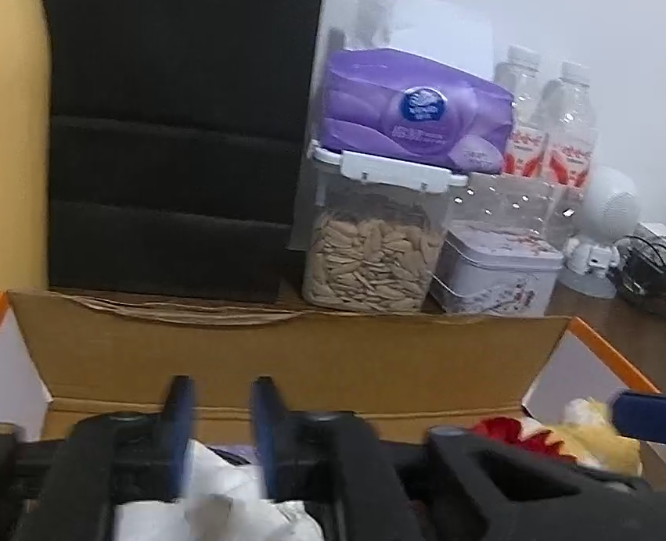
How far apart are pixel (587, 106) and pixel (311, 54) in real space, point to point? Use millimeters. 323 mm.
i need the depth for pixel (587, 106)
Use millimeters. 544 mm.
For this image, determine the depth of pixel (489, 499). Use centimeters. 7.5 cm.
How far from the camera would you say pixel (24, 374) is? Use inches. 9.8 in.
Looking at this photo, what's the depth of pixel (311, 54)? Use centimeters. 38.0 cm.
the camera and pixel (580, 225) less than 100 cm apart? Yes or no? Yes.
